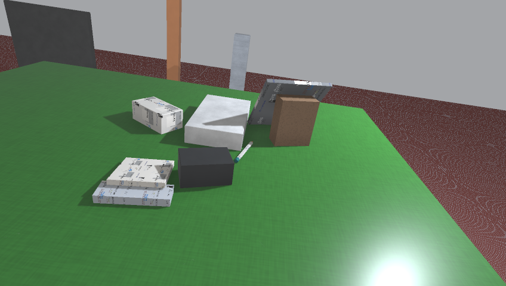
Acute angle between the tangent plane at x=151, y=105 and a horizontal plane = 0 degrees
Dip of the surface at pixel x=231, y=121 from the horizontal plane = 0 degrees
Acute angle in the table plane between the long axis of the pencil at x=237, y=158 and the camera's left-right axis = 71 degrees
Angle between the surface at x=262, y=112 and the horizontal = 55 degrees
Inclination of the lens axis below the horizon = 27 degrees
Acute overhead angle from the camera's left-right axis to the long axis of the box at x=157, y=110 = 37 degrees
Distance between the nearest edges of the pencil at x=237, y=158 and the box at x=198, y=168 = 3 centimetres
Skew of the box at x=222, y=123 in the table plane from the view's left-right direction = 86 degrees
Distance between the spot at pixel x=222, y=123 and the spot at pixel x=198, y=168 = 20 centimetres
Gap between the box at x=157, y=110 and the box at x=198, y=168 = 15 centimetres
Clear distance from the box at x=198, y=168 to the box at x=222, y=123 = 8 centimetres
